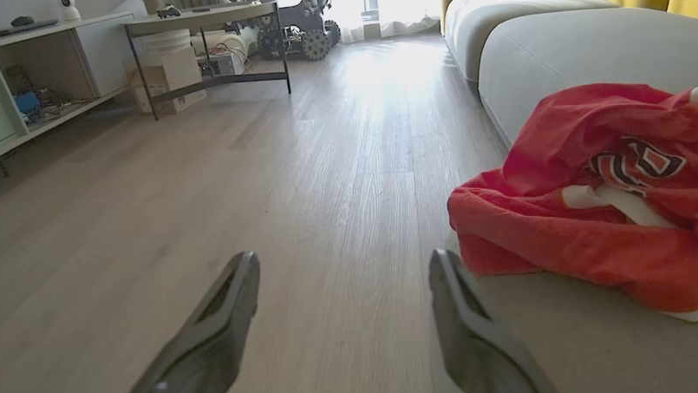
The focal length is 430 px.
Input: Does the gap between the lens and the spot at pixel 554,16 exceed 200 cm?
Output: no
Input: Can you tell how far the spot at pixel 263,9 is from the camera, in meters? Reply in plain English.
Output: The depth of the spot at pixel 263,9 is 2.342 m.
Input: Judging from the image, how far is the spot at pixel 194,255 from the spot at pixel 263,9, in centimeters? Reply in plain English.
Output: The distance separating the spot at pixel 194,255 and the spot at pixel 263,9 is roughly 171.0 cm.
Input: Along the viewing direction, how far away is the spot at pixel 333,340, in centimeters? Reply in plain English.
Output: From where the picture was taken, the spot at pixel 333,340 is about 78.2 cm away.
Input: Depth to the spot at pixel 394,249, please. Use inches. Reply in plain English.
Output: The distance between the lens and the spot at pixel 394,249 is 39.7 in.
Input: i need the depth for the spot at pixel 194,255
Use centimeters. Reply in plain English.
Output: In this image, the depth of the spot at pixel 194,255 is roughly 109.5 cm.
